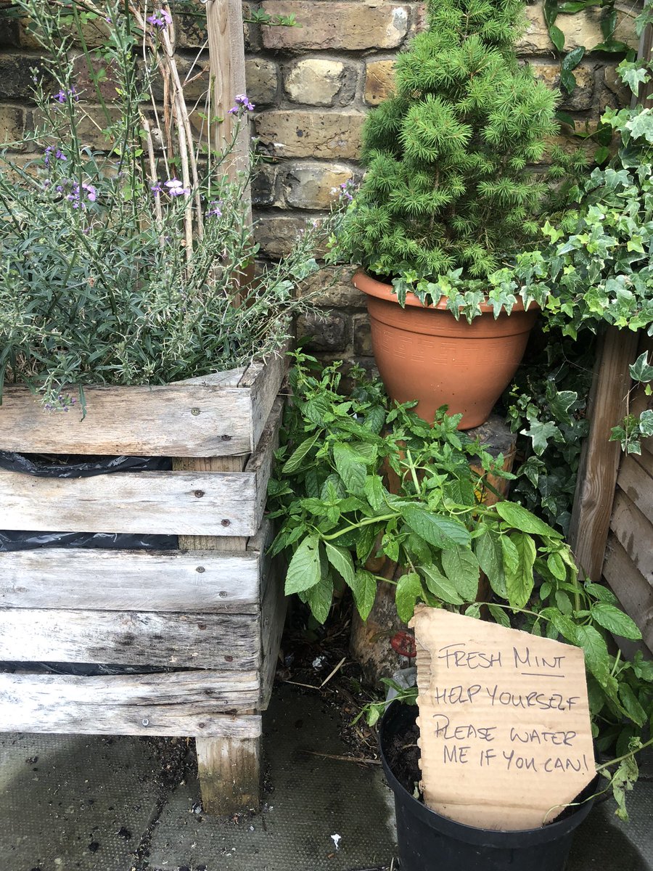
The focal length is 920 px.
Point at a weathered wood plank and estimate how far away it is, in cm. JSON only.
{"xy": [601, 451], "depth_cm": 137.2}
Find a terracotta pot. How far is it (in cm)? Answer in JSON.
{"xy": [443, 352], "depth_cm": 125.2}
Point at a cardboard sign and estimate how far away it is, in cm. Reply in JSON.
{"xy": [499, 721], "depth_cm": 103.2}
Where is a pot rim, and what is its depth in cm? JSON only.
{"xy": [473, 830], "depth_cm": 99.8}
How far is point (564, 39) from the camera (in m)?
1.330
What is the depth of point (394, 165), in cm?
120.8
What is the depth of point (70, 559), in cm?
110.4
